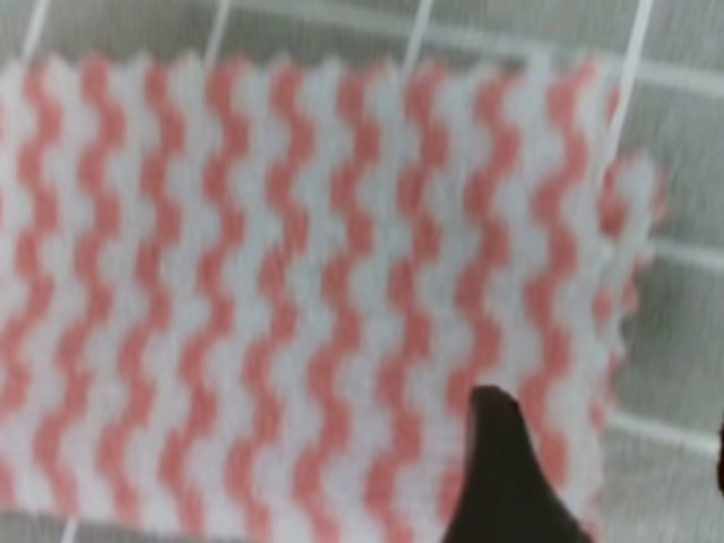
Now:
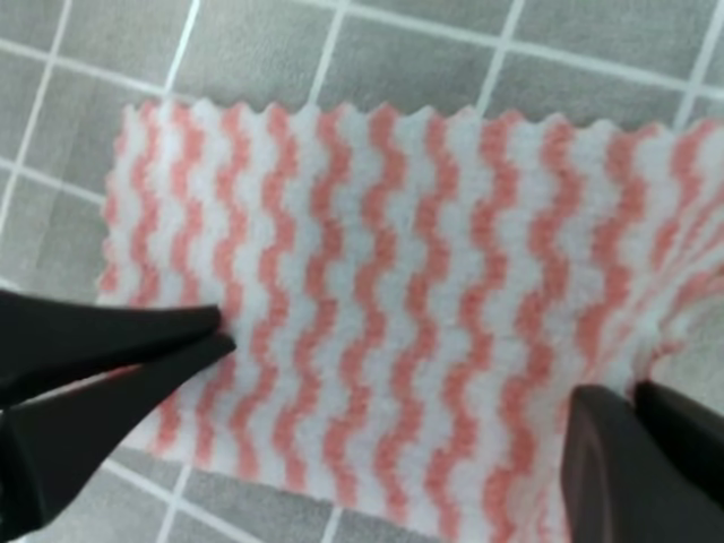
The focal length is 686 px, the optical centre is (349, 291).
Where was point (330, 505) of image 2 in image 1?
[62, 525]
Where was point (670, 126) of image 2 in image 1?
[399, 61]
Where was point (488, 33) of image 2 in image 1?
out of view
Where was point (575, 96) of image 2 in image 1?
[304, 36]
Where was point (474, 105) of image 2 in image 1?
[201, 50]
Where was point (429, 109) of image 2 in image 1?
[150, 54]
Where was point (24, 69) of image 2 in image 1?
out of view
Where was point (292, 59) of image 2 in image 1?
out of view
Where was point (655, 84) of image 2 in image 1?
[382, 19]
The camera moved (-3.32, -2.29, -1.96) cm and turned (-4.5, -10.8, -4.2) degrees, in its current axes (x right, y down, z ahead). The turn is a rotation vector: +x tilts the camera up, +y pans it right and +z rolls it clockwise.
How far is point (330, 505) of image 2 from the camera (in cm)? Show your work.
In image 1: (62, 525)
Lens distortion: small
Without the rotation = (62, 525) rotated by (4.5, 10.8, 4.2) degrees = (196, 439)
Shift in x = 196 - 330 = -134 px
Pixels from centre = 196 - 349 = -153 px
Depth = (focal length · move right - pixels from centre · move ahead) / shift = (686 · (-3.32) - (-153) · (-1.96)) / (-134) = (-2277.52 - 299.88) / (-134) = -2577.4 / (-134) = 19.2 cm
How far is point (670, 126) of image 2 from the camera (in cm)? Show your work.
In image 1: (399, 61)
Lens distortion: small
Without the rotation = (399, 61) rotated by (4.5, 10.8, 4.2) degrees = (556, -1)
Shift in y = -1 - 126 = -127 px
Pixels from centre = -1 - 291 = -292 px
Depth = (focal length · move down - pixels from centre · move ahead) / shift = (686 · (-2.29) - (-292) · (-1.96)) / (-127) = (-1570.94 - 572.32) / (-127) = -2143.26 / (-127) = 16.9 cm
